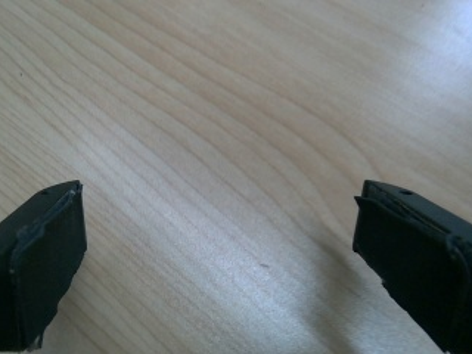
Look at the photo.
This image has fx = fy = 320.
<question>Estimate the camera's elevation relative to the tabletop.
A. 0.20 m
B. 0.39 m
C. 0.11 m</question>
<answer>C. 0.11 m</answer>
